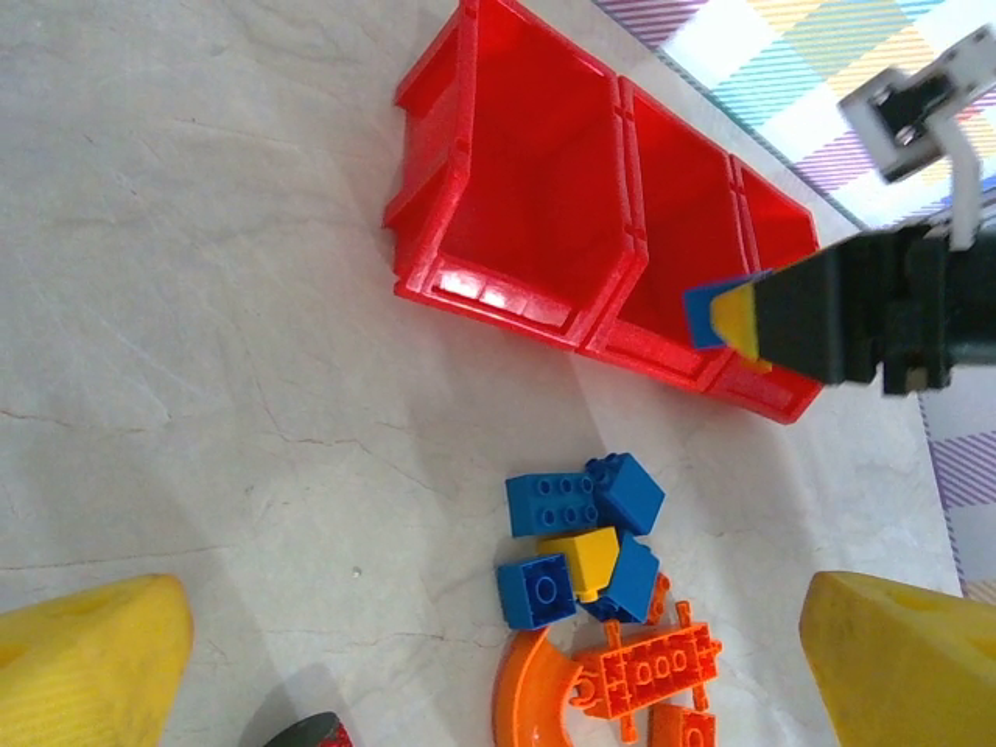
If you pan a magnifier upward starting at the photo's bottom edge, which of the blue brick at (627, 494) or the orange lego at (537, 677) does it pass over first?
the orange lego
Rotating the picture 90 degrees counterclockwise, which would sit farther left, the orange lego at (537, 677) or the blue brick at (627, 494)?
the blue brick
